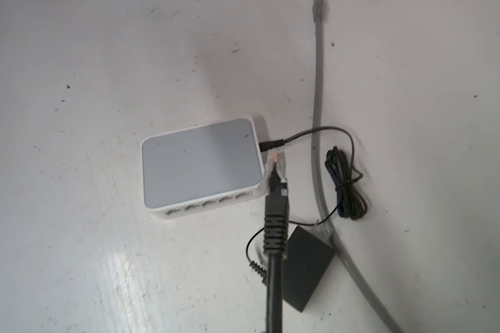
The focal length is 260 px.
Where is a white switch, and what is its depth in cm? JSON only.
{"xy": [201, 163], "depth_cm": 22.4}
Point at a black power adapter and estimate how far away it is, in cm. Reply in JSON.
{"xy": [306, 267], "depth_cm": 18.9}
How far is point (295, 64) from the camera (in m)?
0.288
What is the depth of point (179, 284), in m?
0.213
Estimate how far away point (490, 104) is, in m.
0.263
